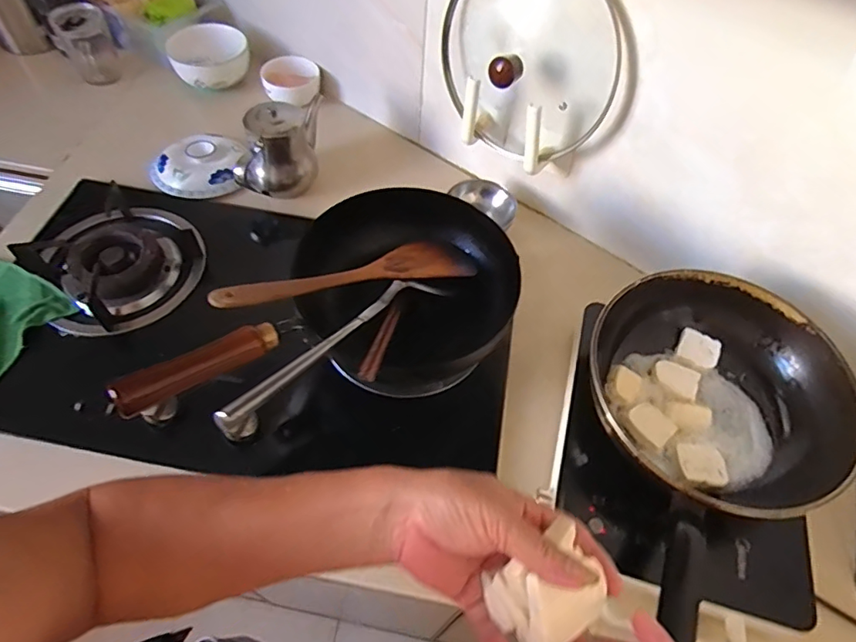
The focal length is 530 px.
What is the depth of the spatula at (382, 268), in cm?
59.9
